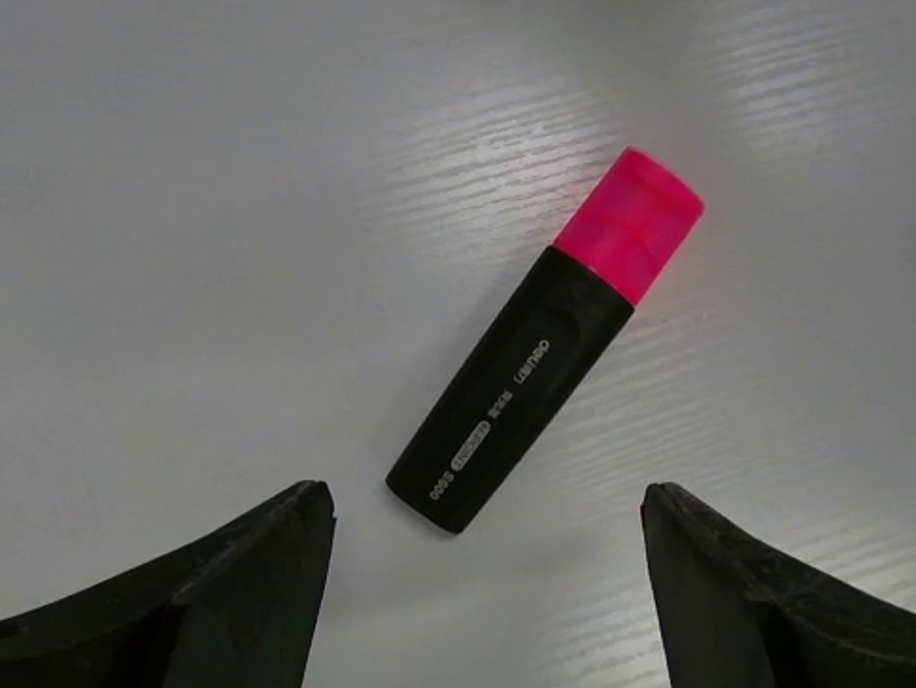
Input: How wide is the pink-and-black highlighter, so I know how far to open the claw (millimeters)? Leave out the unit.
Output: 26
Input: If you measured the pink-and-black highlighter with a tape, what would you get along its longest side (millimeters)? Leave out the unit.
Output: 104
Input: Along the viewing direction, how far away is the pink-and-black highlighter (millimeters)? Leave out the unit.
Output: 181
